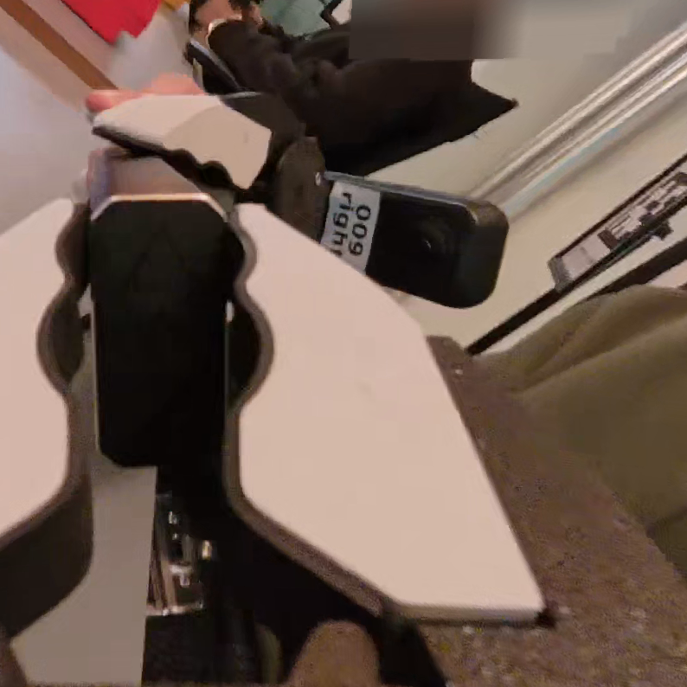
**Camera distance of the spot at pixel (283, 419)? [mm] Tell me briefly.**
Estimated at 83 millimeters.

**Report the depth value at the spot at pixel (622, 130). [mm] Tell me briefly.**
The spot at pixel (622, 130) sits about 3935 millimeters away.

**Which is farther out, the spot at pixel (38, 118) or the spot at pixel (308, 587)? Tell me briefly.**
The spot at pixel (38, 118).

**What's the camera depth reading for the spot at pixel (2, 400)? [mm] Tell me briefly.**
Depth: 76 millimeters.

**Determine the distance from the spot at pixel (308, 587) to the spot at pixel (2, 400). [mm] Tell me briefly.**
Around 40 millimeters, point to point.

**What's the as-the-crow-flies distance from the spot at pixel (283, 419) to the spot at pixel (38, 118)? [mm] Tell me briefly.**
I'd say 562 millimeters.

